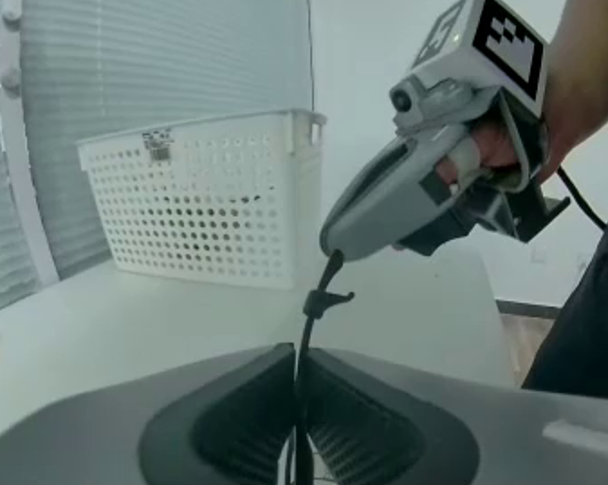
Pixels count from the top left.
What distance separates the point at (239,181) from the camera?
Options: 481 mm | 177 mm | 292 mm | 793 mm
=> 292 mm
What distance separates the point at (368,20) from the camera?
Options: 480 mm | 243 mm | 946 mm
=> 946 mm
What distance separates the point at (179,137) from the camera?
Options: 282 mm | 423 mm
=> 282 mm
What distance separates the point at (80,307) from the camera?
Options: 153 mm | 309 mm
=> 309 mm
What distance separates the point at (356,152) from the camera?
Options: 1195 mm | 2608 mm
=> 1195 mm
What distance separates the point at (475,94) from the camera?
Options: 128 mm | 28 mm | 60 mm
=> 128 mm
